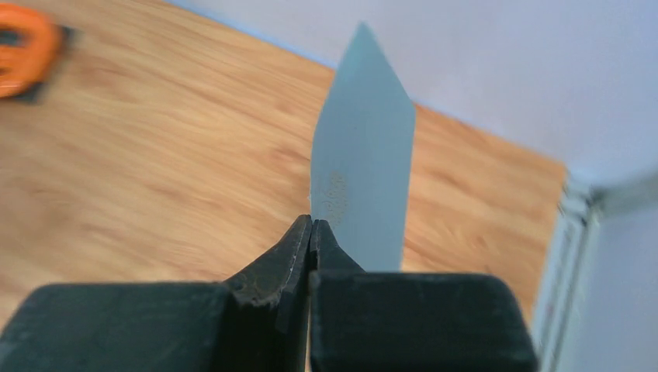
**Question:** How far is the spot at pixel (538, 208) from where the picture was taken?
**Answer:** 44.8 centimetres

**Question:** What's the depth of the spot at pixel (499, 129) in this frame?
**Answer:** 46.1 centimetres

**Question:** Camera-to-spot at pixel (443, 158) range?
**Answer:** 46.2 centimetres

